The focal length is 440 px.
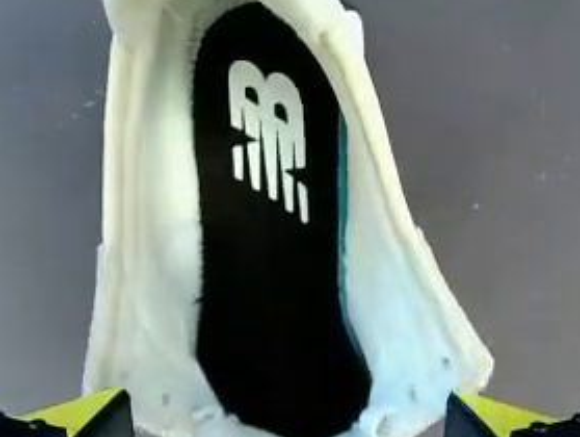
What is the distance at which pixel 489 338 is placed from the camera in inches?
8.68

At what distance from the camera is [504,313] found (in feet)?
0.712

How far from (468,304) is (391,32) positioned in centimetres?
14.2

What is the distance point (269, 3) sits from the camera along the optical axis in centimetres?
8.9

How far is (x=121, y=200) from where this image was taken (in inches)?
4.90

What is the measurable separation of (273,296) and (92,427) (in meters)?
0.097

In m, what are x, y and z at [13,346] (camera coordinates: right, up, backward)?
(-0.171, -0.078, -0.224)

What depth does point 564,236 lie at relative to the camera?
0.679ft

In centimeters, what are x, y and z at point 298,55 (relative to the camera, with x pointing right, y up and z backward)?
(0.3, 5.5, -14.1)

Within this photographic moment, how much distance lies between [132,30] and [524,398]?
0.280m

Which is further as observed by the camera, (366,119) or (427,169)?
(427,169)

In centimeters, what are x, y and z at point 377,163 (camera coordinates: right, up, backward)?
(2.3, 1.4, -11.3)

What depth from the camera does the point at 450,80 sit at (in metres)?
0.189

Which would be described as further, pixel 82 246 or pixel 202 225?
pixel 82 246

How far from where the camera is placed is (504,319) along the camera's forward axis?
0.218 metres

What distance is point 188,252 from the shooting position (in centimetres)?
16.6

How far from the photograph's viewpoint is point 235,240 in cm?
16.9

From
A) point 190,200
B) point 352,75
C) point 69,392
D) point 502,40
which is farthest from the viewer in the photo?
point 69,392

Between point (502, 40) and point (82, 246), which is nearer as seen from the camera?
point (502, 40)

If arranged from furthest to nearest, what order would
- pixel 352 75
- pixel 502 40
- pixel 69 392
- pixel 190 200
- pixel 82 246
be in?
1. pixel 69 392
2. pixel 82 246
3. pixel 502 40
4. pixel 190 200
5. pixel 352 75

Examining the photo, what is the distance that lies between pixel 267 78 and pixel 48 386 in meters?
0.225

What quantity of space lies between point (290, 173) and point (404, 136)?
0.224 feet

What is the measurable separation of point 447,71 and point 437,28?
0.070 ft
